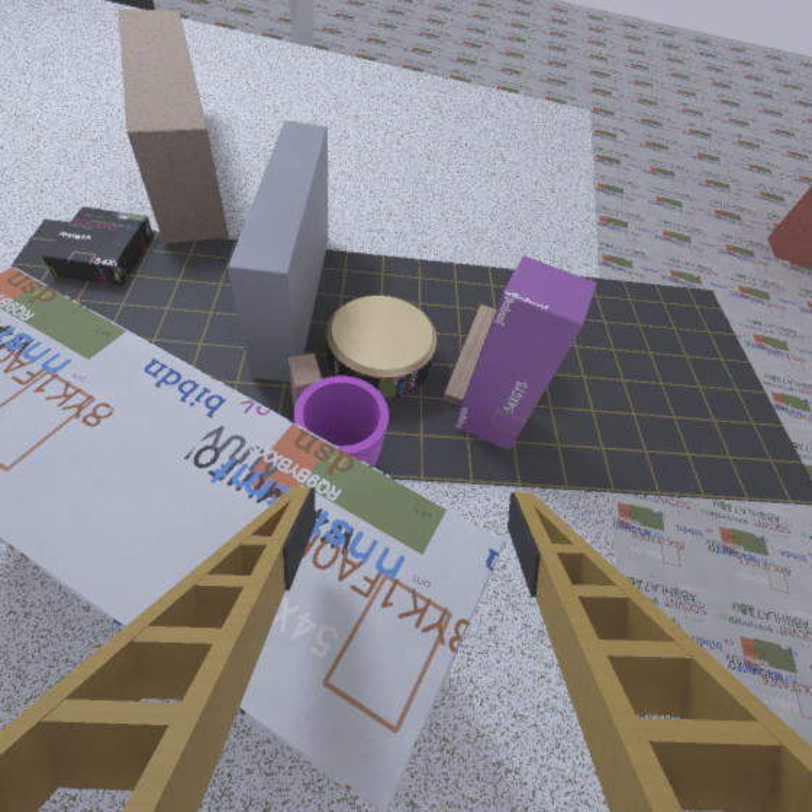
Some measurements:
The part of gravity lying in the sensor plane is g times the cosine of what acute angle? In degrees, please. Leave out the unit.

54

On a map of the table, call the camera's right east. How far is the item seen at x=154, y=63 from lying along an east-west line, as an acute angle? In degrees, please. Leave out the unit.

71

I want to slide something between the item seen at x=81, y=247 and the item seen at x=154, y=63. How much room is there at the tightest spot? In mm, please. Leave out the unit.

7

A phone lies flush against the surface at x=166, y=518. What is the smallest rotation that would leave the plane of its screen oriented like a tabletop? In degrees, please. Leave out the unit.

0

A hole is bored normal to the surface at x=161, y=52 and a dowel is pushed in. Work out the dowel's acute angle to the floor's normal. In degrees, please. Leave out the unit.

0

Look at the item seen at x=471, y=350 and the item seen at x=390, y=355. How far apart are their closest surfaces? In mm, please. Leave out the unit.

18

